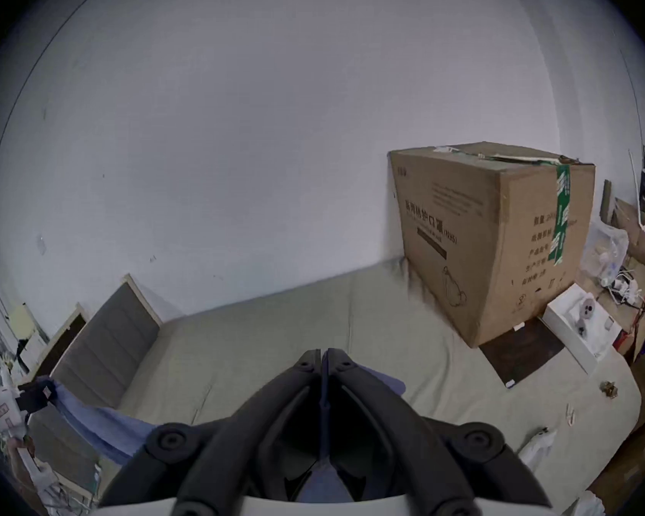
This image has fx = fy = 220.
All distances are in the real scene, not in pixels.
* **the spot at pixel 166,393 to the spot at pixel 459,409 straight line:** 39.9 in
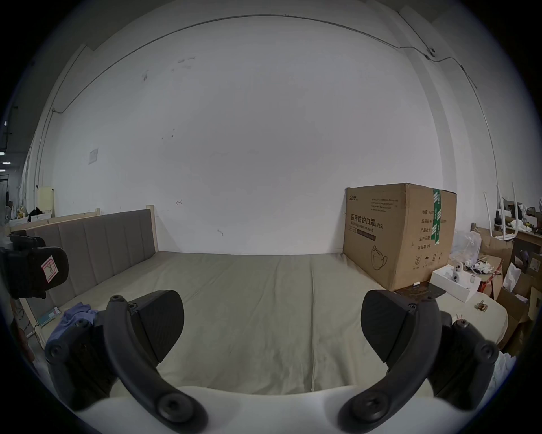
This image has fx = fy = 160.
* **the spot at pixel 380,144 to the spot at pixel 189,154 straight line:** 59.5 in
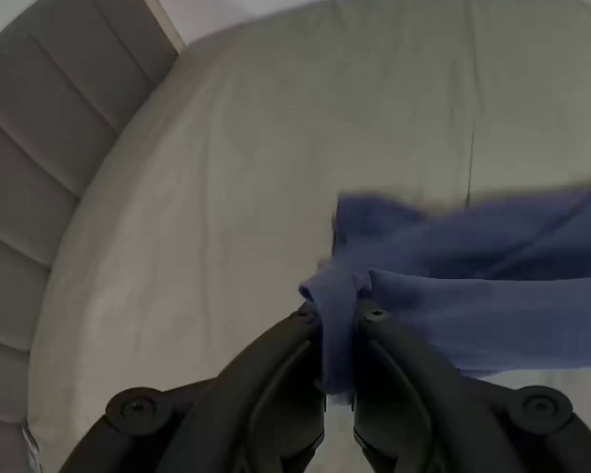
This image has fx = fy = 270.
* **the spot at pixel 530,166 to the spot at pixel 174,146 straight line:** 15.8 in
